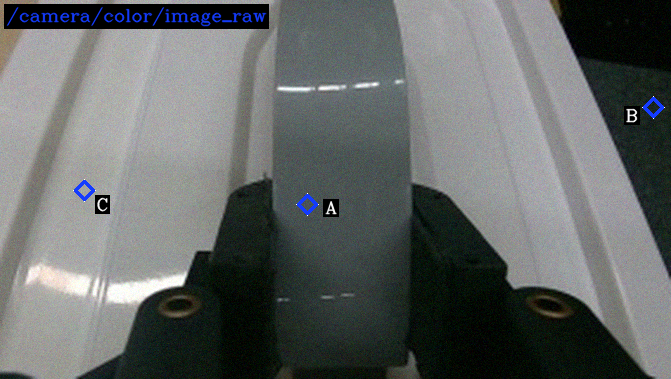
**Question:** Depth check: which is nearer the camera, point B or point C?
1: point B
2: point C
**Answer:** 2: point C

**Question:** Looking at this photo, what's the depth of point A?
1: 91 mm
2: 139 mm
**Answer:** 1: 91 mm

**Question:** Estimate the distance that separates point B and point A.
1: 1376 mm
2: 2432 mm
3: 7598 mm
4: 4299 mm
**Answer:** 1: 1376 mm

